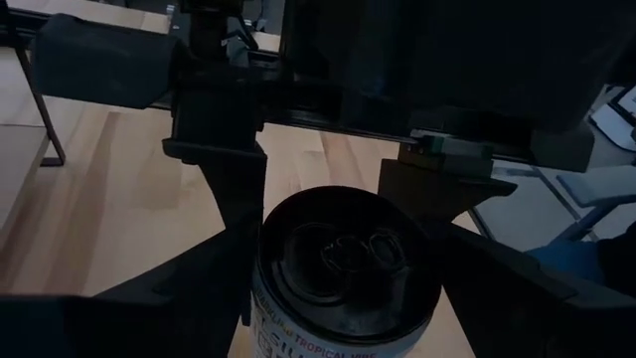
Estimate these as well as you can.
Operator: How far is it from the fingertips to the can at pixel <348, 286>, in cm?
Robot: 2.3 cm
